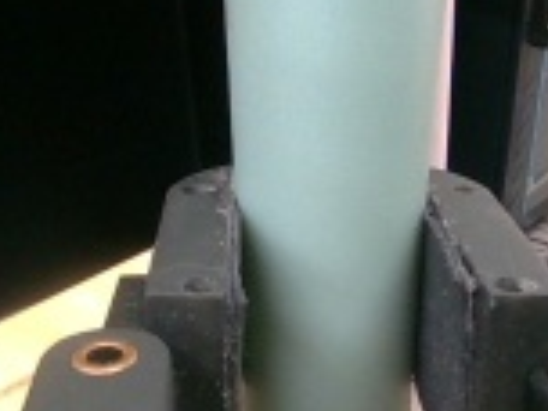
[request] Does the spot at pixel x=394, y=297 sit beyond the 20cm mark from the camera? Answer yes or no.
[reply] No
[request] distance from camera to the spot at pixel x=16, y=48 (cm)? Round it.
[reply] Approximately 120cm
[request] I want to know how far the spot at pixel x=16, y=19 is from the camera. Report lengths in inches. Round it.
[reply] Approximately 47in
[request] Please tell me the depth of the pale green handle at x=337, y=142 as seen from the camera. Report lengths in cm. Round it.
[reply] Approximately 8cm
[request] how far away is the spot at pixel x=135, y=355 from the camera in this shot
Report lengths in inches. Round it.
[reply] Approximately 3in
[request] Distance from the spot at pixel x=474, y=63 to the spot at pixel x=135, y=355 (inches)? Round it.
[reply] Approximately 58in
